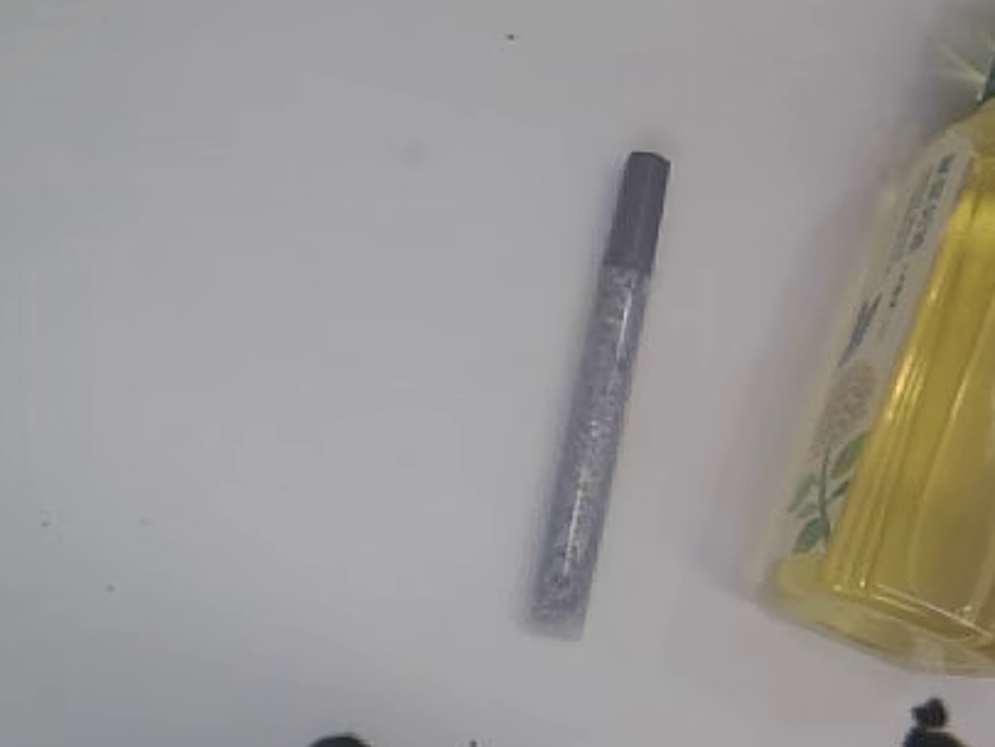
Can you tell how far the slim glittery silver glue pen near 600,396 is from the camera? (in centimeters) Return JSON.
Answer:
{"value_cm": 30.5}
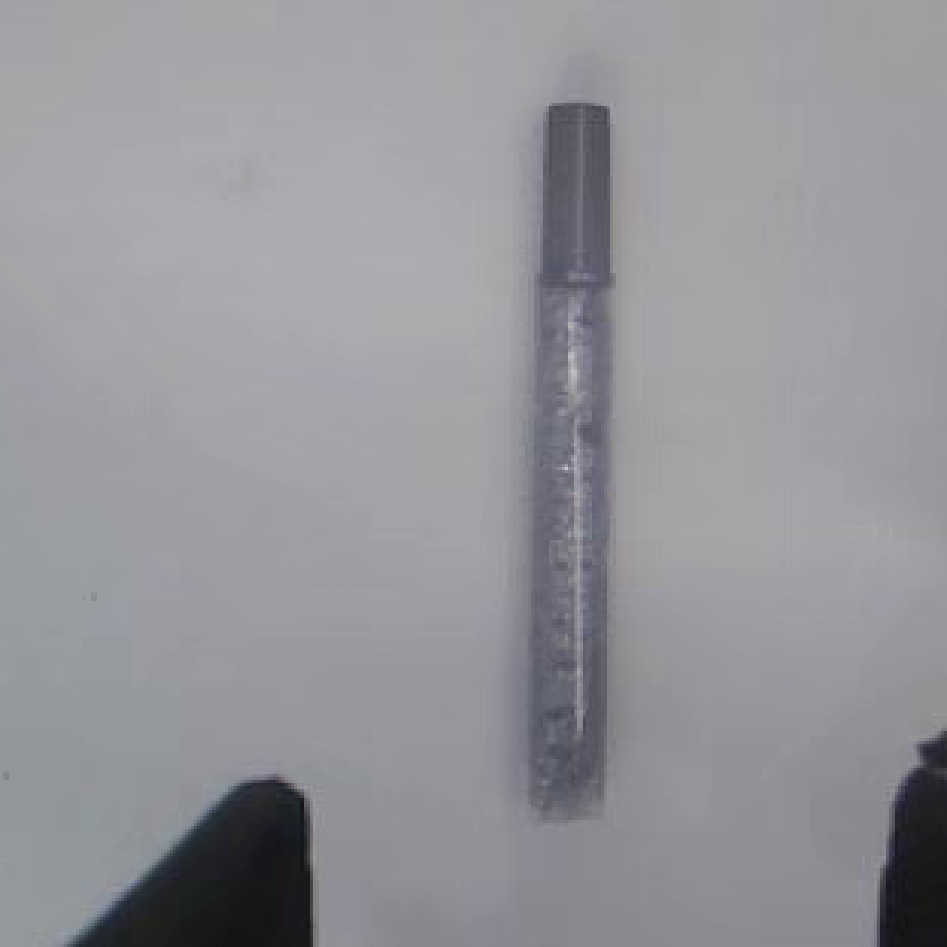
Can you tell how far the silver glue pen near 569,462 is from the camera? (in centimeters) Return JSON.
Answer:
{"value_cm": 26.5}
